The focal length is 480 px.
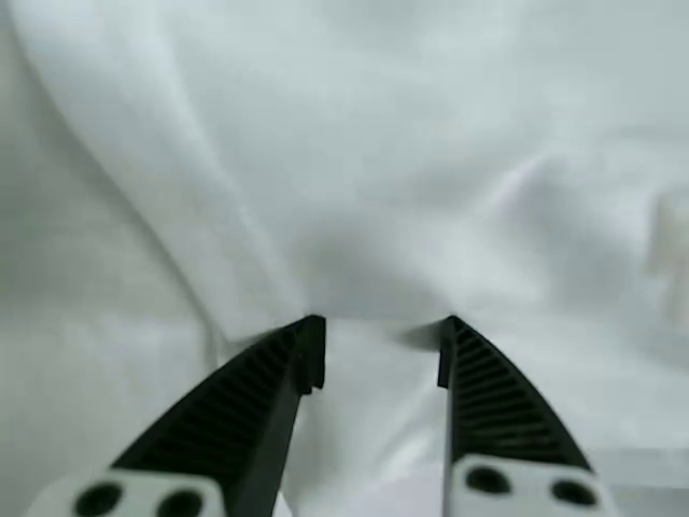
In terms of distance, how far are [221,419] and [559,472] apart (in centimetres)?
6.5

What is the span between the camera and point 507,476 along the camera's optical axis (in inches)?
3.21

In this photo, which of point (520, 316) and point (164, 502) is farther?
point (520, 316)

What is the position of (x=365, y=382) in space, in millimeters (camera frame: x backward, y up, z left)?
(-159, -41, -7)

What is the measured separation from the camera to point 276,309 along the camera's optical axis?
0.469ft

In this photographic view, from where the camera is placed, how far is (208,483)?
0.080 m

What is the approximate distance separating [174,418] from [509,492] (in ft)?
0.212

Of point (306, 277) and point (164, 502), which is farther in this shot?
point (306, 277)

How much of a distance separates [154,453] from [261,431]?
0.020 metres

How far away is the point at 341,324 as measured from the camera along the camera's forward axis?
0.491 feet

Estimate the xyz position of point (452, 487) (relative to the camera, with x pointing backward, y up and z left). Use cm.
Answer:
(-7.9, -3.7, -1.8)

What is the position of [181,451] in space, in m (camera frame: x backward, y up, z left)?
(-0.092, -0.037, 0.031)

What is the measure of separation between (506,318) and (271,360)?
7.5 cm

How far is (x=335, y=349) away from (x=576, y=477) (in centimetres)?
8.3

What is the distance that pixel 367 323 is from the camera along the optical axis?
15.0 cm

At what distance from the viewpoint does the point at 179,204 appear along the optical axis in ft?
0.413

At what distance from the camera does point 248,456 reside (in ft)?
0.305

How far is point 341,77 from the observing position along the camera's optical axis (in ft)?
0.361

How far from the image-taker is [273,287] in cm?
14.0
